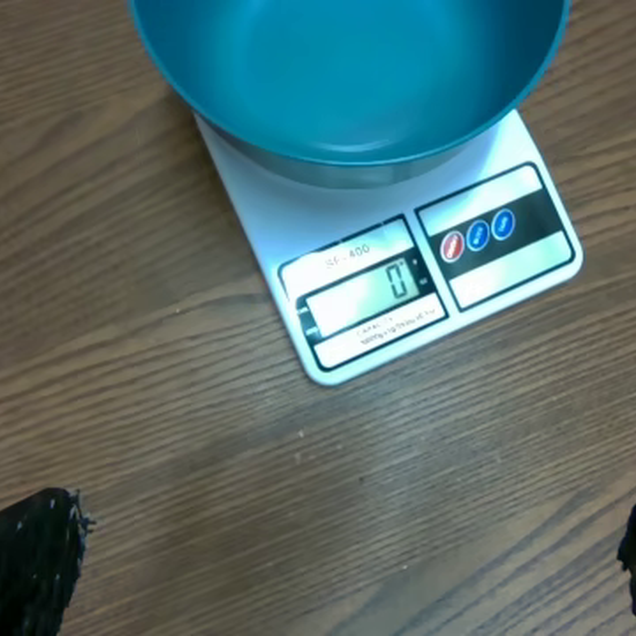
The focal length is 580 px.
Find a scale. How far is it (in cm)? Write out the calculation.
Position in the image: (393, 262)
Edge pixels: (257, 257), (531, 138)
Size in pixels = √((531 - 257)² + (257 - 138)²) = 299 px
True size ≈ 15.1 cm
Depth = focal length × true size / size in pixels = 580 × 15.1 / 299 = 29.3 cm
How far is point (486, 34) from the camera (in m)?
0.266
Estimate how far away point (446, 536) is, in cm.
27.6
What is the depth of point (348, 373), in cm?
27.3
